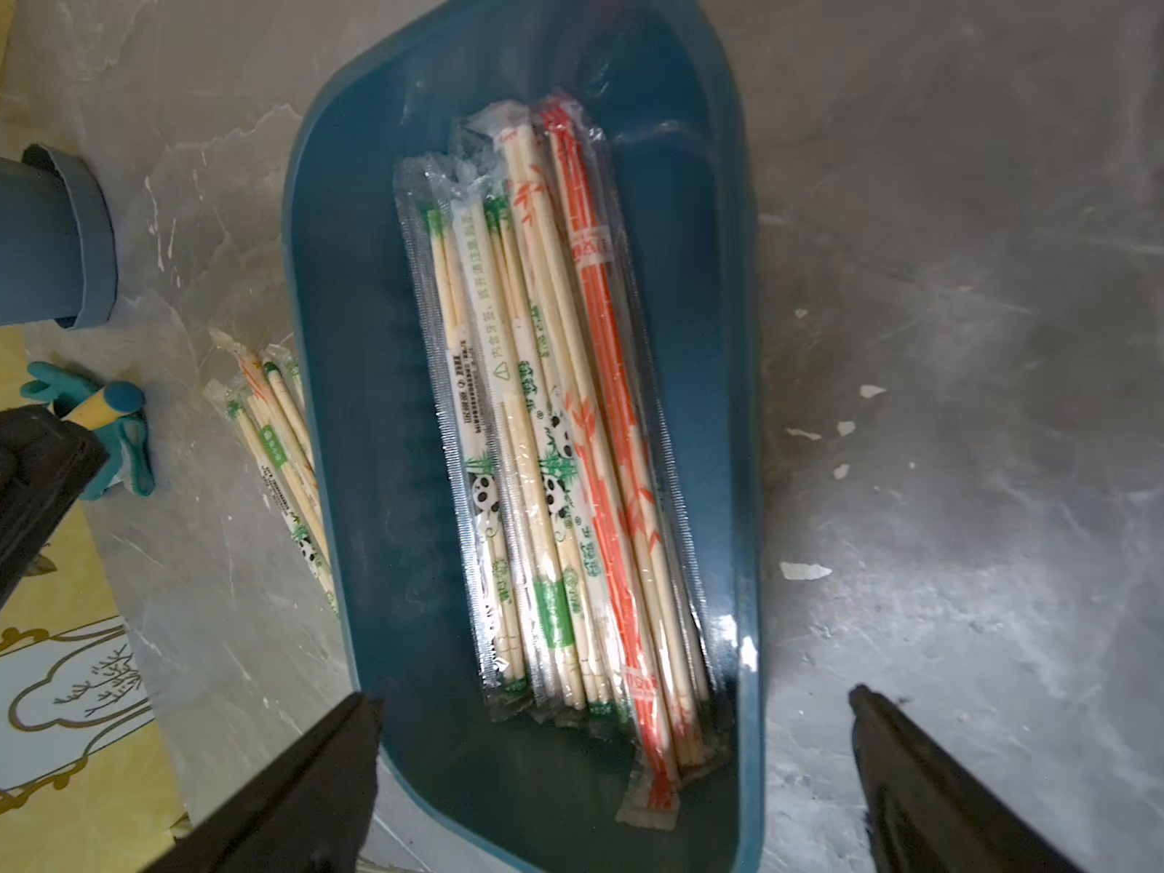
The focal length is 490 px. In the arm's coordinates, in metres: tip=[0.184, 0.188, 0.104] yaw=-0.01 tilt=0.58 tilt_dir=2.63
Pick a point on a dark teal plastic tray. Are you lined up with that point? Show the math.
Dark teal plastic tray: pixel (519, 783)
Where the gripper would land: (734, 538)
Offset right in the picture ~ -0.066 m
Offset up in the picture ~ -0.093 m
Picture right, in the arm's axes = (cos(yaw), sin(yaw)) = (cos(-0.01), sin(-0.01)) = (1.000, -0.010)
Picture up, in the arm's axes = (-sin(yaw), cos(yaw)) = (0.010, 1.000)
Move = offset right * picture right + offset up * picture up = -0.066 * (1.000, -0.010) + (-0.093) * (0.010, 1.000) = (-0.067, -0.092) m
Goal = tip + move = (0.184, 0.188) + (-0.067, -0.092) = (0.117, 0.096) m
Distance to move = sqrt((-0.067)**2 + (-0.092)**2) = 0.114 m
Lined up (within 0.02 m)? 0.114 >= 0.02, so no
